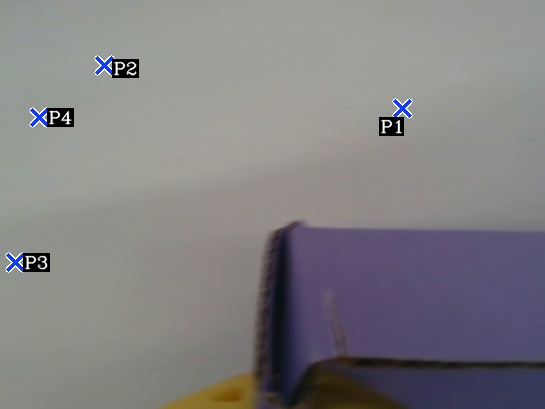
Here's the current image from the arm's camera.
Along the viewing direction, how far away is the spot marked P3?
The distance from the camera to the spot marked P3 is 19.4 centimeters.
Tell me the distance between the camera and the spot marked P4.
The range from the camera to the spot marked P4 is 25.4 centimeters.
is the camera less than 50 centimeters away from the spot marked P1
yes
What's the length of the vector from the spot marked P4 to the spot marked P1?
Straight-line distance, the spot marked P4 to the spot marked P1: 20.2 centimeters.
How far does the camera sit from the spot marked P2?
Seen from the camera, the spot marked P2 lies at a depth of 28.3 centimeters.
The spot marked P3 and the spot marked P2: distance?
Measured point to point, the spot marked P3 and the spot marked P2 are 14.3 centimeters apart.
